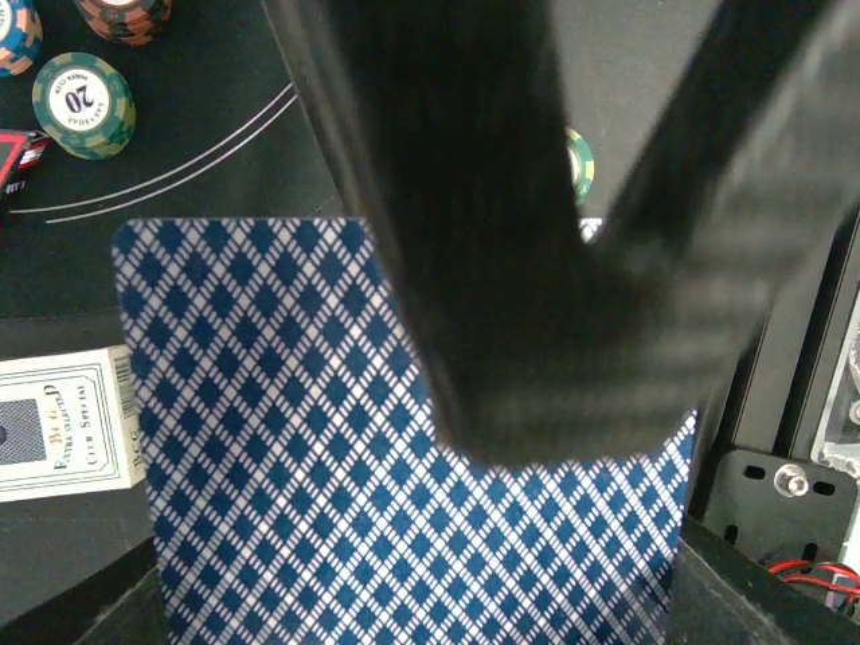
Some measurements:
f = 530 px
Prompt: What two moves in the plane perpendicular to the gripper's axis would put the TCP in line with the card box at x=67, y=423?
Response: 166 millimetres left / 70 millimetres down

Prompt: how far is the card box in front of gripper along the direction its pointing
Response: 119 millimetres

